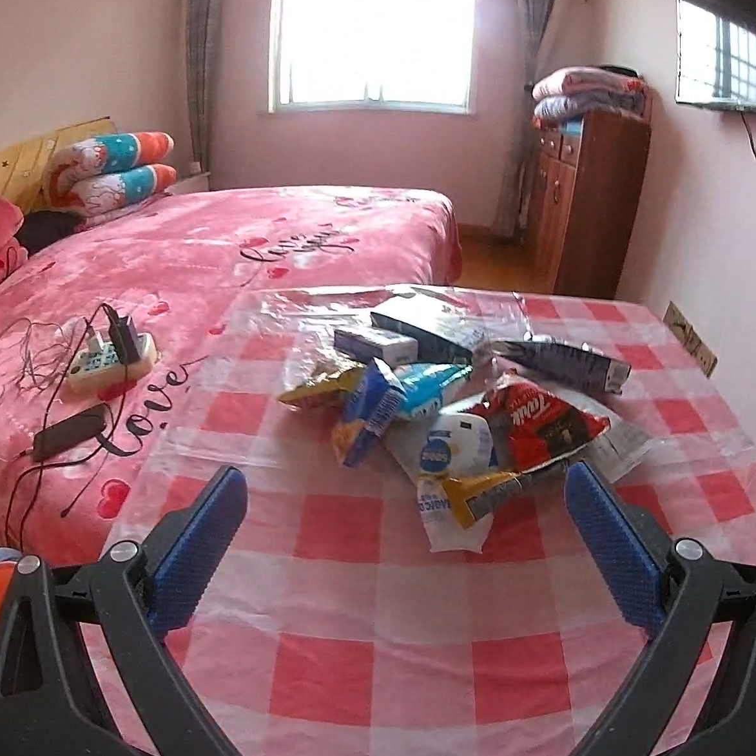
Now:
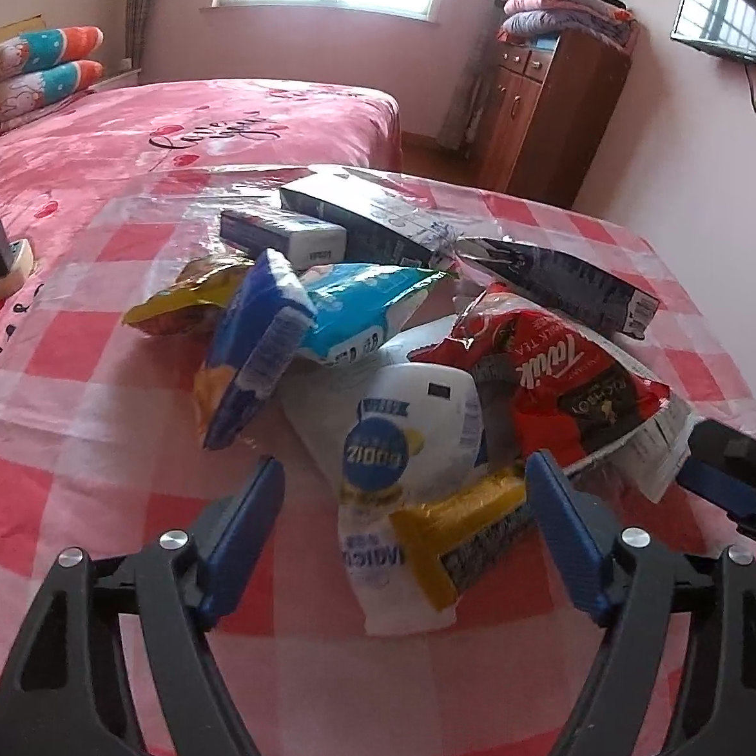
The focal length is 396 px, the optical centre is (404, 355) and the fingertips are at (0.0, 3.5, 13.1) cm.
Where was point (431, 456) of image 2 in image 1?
[463, 457]
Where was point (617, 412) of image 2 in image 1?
[573, 436]
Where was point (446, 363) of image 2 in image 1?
[473, 413]
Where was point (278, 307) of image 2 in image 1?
[386, 389]
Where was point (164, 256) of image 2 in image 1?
[293, 358]
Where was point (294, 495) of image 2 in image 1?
[392, 490]
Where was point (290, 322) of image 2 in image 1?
[393, 397]
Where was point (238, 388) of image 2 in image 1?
[366, 430]
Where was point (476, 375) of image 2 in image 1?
[491, 421]
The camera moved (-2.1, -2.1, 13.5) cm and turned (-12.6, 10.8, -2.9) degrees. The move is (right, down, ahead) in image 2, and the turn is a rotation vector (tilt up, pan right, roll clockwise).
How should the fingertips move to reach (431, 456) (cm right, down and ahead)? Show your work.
Match in image 1: (463, 457)
Lens distortion: small
Corrected for the turn = (463, 457) rotated by (12.6, -10.8, 2.9) degrees = (384, 368)
Disparity in y = 368 − 456 = -88 px
Pixels from centre = 368 − 355 = 13 px
Depth = (focal length × move down − pixels from centre × move ahead) / disparity = (396 × (-2.1) − 13 × 13.5) / (-88) = (-831.6 − 175.5) / (-88) = -1007.1 / (-88) = 11.4 cm
Right of the camera = (x − centre x) × depth / focal length = (431 − 404) × 11.4 / 396 = 0.8 cm
Down from the camera = (y − centre y) × depth / focal length = (456 − 355) × 11.4 / 396 = 2.9 cm
From the fingertips = (right, down, depth) − fingertips = (0.8, 2.9, 11.4) − (0.0, 3.5, 13.1) = (0.8, -0.6, -1.7) cm
Between the fingers? yes
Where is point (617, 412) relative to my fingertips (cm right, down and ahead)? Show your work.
Match in image 1: (573, 436)
Lens distortion: large, but it has little effect on this depth
Corrected for the turn = (573, 436) rotated by (12.6, -10.8, 2.9) degrees = (486, 351)
Disparity in x = 486 − 617 = -131 px
Pixels from centre = 486 − 404 = 82 px
Depth = (focal length × move right − pixels from centre × move ahead) / disparity = (396 × (-2.1) − 82 × 13.5) / (-131) = (-831.6 − 1107) / (-131) = -1938.6 / (-131) = 14.8 cm
Right of the camera ≈ 8.9 cm
Down from the camera ≈ 2.4 cm
From the fingertips = (right, down, depth) − fingertips = (8.9, 2.4, 14.8) − (0.0, 3.5, 13.1) = (8.9, -1.1, 1.7) cm
Between the fingers? no
